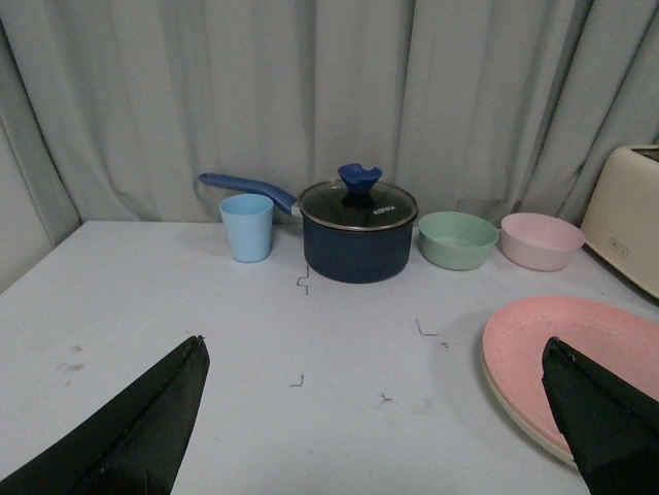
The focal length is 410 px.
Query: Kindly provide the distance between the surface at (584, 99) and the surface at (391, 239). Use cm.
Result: 35
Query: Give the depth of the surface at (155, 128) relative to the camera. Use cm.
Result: 60
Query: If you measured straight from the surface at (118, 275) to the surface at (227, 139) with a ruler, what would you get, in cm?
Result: 25
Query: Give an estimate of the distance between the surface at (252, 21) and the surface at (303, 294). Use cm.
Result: 36
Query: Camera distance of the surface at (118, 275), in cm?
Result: 58
